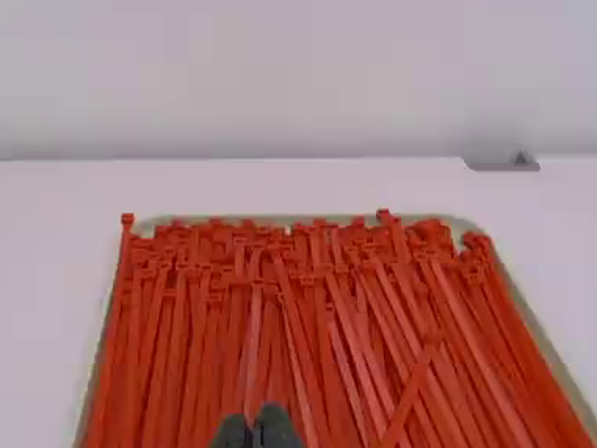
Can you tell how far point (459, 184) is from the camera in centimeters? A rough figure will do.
The z-distance from the camera to point (459, 184) is 54 centimeters.
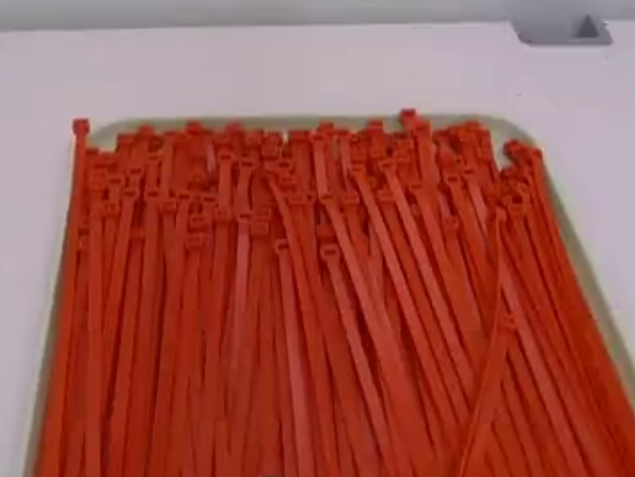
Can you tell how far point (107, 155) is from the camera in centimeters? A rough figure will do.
The z-distance from the camera to point (107, 155) is 38 centimeters.
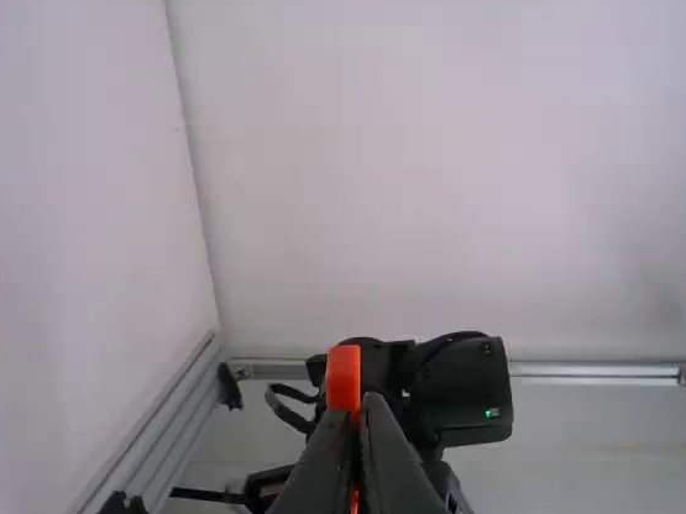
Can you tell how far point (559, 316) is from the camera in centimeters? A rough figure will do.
The z-distance from the camera to point (559, 316) is 95 centimeters.
